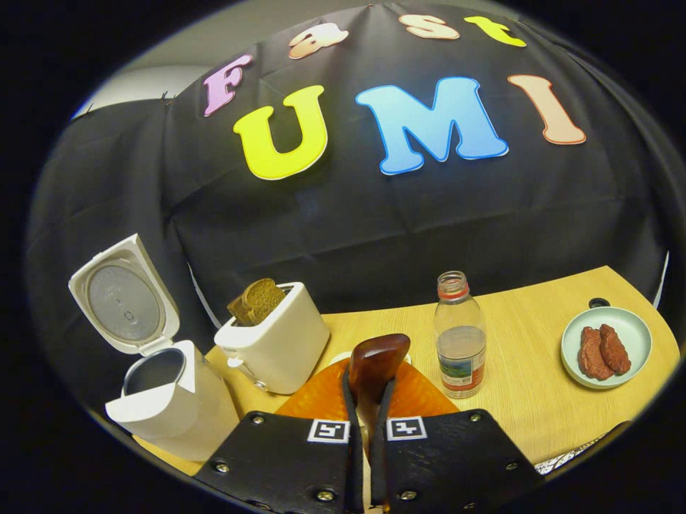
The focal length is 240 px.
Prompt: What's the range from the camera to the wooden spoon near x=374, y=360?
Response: 93 mm

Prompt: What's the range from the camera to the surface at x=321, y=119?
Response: 536 mm

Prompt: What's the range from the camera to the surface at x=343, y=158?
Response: 562 mm

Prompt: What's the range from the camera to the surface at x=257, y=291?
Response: 390 mm

